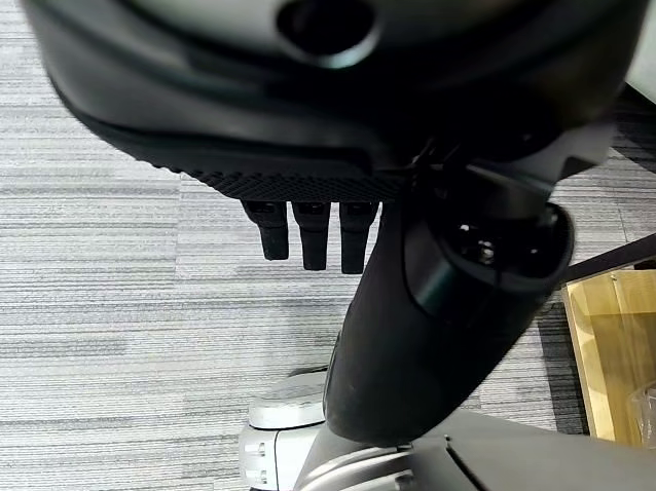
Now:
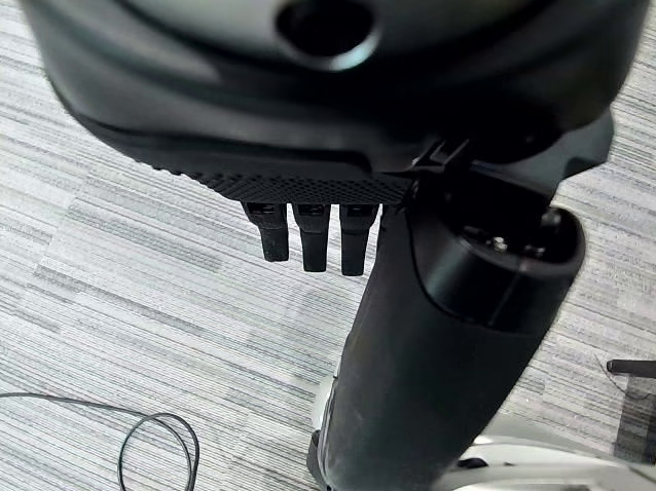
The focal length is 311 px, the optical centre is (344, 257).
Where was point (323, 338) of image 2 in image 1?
[260, 374]
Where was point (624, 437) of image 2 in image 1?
[550, 346]
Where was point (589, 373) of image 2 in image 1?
hidden
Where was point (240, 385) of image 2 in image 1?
[191, 458]
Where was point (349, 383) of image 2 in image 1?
moved
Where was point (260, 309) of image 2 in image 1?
[185, 373]
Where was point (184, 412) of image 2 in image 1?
out of view
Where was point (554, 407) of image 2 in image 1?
hidden
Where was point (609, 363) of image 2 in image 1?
hidden
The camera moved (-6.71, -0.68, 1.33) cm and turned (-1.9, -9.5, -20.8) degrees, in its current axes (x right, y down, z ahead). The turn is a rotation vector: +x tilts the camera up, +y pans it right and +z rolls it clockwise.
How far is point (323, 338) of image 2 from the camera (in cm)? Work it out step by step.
In image 1: (260, 374)
Lens distortion: small
Without the rotation = (260, 374) rotated by (1.9, 9.5, 20.8) degrees = (281, 332)
Shift in x = 281 - 323 = -42 px
Pixels from centre = 281 - 344 = -63 px
Depth = (focal length * move right - pixels from centre * move ahead) / shift = (311 * (-6.71) - (-63) * 1.33) / (-42) = (-2086.81 - (-83.79)) / (-42) = -2003.02 / (-42) = 47.7 cm
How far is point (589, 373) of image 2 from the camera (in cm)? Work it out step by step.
In image 1: hidden, so can't triangulate
Depth ~ 49.1 cm
